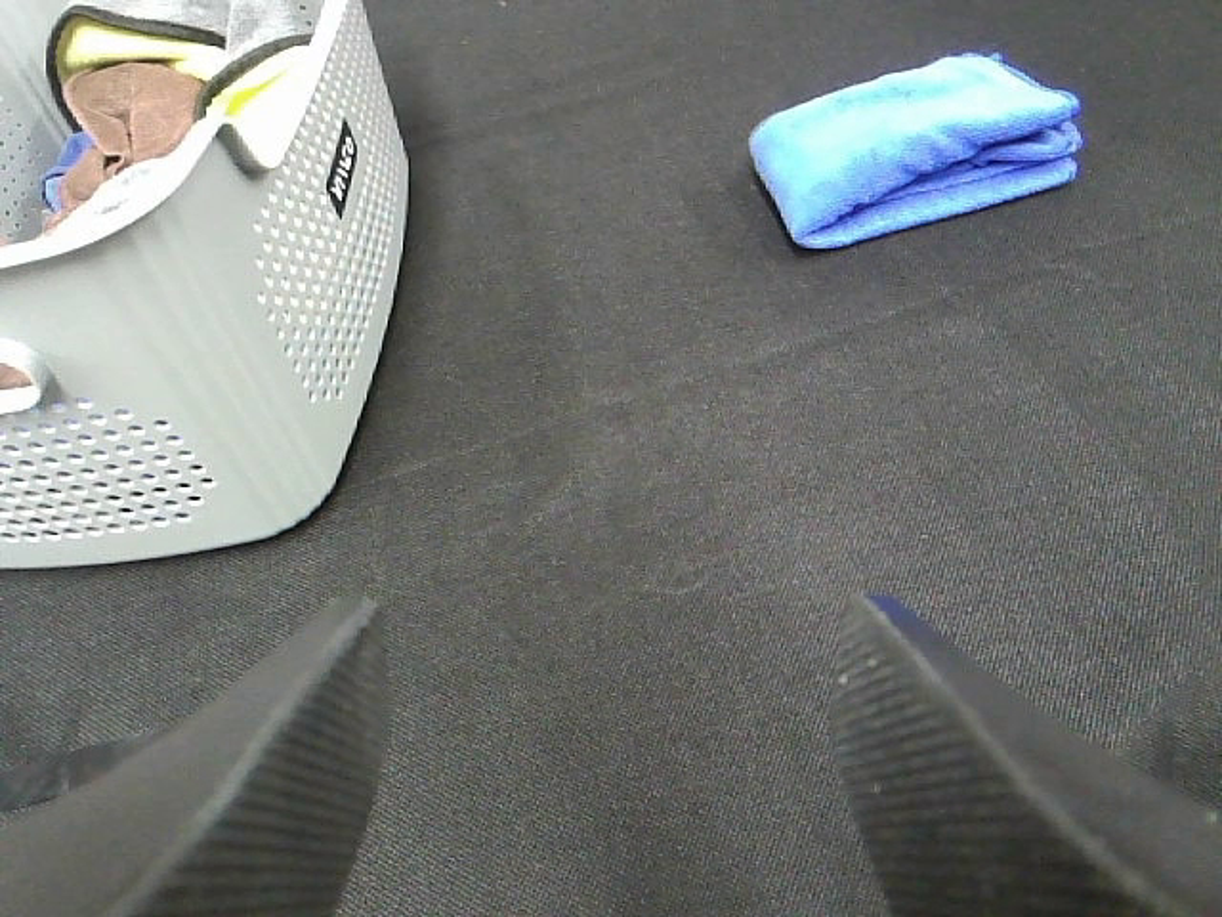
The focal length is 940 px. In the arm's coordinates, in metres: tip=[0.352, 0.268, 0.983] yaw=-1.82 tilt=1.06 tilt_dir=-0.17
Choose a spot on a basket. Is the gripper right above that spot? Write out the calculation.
Basket: at (247, 363)
Where the gripper would land: below the image
Offset right in the image ≈ -0.164 m
Offset up in the image ≈ 0.210 m
Image right, in the arm's axes = (cos(yaw), sin(yaw)) = (cos(-1.82), sin(-1.82)) = (-0.247, -0.969)
Image up, in the arm's axes = (-sin(yaw), cos(yaw)) = (0.969, -0.247)
Move = offset right × image right + offset up × image up = -0.164 × (-0.247, -0.969) + 0.210 × (0.969, -0.247) = (0.244, 0.107) m
New position = tip + move = (0.352, 0.268) + (0.244, 0.107) = (0.596, 0.375) m
Distance to move = √(0.244² + 0.107²) = 0.266 m
Lined up (within 0.02 m)? 0.266 ≥ 0.02, so no
